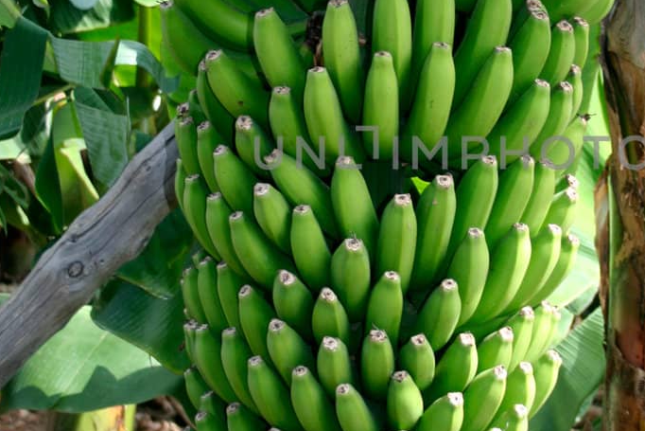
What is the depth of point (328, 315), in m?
1.08
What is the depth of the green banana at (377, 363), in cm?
108.5
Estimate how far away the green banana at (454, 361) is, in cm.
112.2
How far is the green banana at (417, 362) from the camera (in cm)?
109.4
